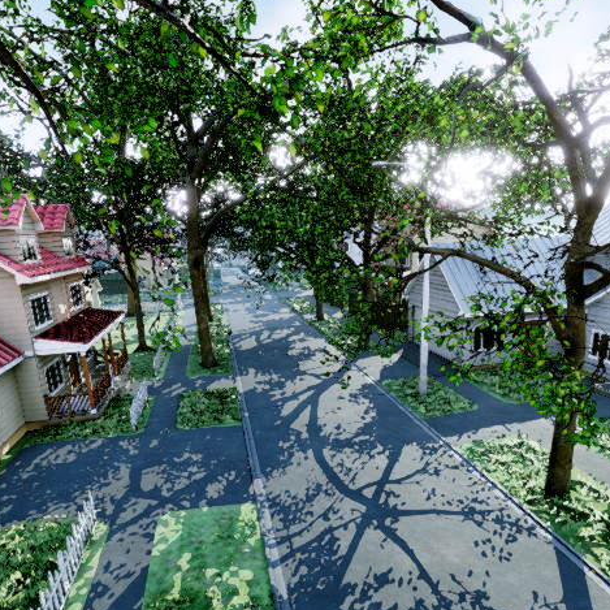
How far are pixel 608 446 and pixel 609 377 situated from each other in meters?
6.54

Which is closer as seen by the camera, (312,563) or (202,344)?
(312,563)

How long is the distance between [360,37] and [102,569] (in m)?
11.7

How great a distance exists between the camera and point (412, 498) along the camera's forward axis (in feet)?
38.5

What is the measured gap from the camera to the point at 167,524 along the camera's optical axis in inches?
419

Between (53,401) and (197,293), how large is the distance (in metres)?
9.47

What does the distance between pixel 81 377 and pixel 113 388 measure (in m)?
2.47

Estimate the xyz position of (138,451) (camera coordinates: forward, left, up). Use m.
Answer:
(14.63, 6.17, -5.49)

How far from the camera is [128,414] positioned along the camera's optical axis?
697 inches

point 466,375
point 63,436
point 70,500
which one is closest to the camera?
point 466,375

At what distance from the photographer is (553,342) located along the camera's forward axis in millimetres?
22841

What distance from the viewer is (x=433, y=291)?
79.4 ft

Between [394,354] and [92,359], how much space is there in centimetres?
1809

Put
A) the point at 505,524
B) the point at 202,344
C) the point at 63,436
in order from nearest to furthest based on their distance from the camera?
the point at 505,524, the point at 63,436, the point at 202,344

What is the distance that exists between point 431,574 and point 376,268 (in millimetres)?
35586

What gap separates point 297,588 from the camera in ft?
28.4

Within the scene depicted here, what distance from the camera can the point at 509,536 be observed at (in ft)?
33.3

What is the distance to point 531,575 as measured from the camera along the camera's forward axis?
892 centimetres

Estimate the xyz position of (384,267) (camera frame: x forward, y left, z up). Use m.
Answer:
(42.48, -7.79, 3.45)

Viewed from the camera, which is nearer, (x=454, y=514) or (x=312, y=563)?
(x=312, y=563)

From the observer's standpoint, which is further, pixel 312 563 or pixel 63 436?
pixel 63 436

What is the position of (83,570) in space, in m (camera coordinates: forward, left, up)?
(9.06, 5.26, -6.33)

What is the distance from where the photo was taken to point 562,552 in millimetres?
9638
